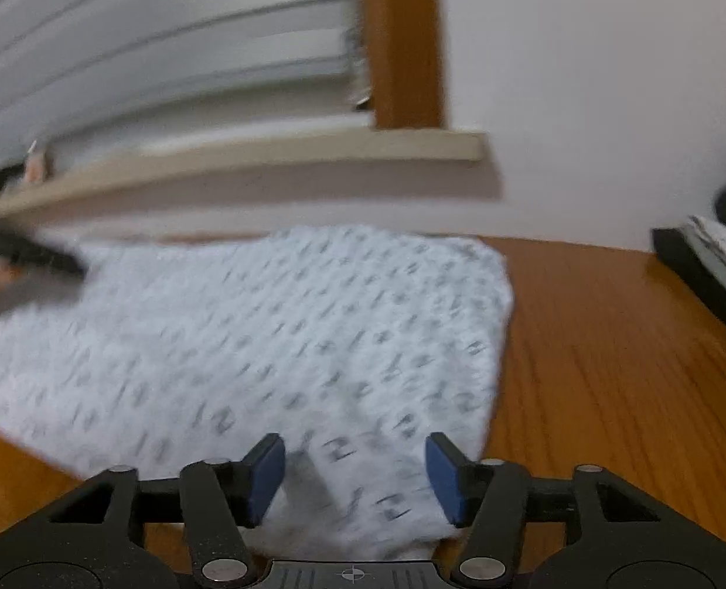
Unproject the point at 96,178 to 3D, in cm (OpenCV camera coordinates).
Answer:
(-35.5, -16.9, 49.9)

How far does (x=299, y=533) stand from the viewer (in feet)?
0.471

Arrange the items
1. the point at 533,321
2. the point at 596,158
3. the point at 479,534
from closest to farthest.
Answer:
the point at 479,534 < the point at 533,321 < the point at 596,158

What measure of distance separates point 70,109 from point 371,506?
28.65 inches

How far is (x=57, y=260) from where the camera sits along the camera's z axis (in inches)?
12.23

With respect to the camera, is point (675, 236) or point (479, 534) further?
point (675, 236)

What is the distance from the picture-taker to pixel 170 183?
0.523 metres

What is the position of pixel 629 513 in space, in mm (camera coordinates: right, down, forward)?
(54, 41, 67)

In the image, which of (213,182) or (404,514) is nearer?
(404,514)

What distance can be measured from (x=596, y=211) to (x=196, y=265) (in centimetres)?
41.5

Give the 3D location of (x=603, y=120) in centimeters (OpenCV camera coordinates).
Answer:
(25.0, -19.1, 38.3)

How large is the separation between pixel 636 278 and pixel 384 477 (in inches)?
13.19

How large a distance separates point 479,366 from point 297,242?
228mm

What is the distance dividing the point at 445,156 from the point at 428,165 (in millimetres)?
46

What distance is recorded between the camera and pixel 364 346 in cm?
25.1

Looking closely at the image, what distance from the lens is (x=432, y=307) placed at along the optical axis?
0.937ft

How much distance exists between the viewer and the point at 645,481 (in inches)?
6.17

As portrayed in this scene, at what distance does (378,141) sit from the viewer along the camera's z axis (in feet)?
1.471

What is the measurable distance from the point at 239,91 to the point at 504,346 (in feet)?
1.482

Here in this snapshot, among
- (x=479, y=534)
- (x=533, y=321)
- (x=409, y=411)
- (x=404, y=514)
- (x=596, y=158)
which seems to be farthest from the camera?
(x=596, y=158)

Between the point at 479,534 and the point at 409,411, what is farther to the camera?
the point at 409,411

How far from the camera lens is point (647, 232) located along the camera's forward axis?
0.408 meters

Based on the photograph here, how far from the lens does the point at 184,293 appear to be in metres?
0.335
